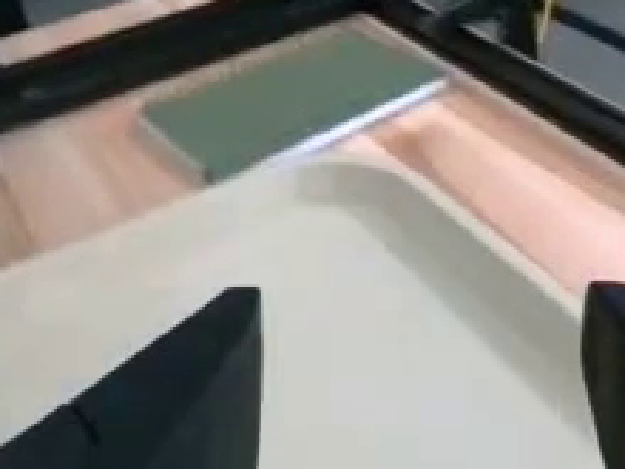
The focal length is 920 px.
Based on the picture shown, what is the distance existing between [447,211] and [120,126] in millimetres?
274

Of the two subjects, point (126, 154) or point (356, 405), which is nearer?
point (356, 405)

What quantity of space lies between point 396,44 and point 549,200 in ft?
0.733

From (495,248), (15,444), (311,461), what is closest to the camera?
(15,444)

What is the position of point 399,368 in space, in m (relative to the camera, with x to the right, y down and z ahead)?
(0.039, 0.059, 0.416)

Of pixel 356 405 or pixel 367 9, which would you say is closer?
pixel 356 405

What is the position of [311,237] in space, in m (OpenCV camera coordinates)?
(0.000, 0.001, 0.500)

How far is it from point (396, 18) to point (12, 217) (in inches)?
12.77

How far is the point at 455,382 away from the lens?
1.321ft

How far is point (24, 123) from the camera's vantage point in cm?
66.4

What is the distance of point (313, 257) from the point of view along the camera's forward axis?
48.7 cm

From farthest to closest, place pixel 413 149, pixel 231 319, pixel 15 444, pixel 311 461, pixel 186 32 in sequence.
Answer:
pixel 186 32, pixel 413 149, pixel 311 461, pixel 231 319, pixel 15 444

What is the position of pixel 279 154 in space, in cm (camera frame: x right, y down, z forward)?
(-1.9, -4.9, 56.9)

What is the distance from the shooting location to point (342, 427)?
0.391 meters

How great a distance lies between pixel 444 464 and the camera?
1.209 feet

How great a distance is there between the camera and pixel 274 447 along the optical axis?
388 mm

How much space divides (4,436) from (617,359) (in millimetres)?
371

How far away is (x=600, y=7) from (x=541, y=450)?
259.1cm

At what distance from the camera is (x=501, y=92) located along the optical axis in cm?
60.6

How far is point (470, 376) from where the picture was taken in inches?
15.92

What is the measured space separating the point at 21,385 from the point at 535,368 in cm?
23.5

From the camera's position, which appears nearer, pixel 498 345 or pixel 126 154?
pixel 498 345

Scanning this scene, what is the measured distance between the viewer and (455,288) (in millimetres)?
451
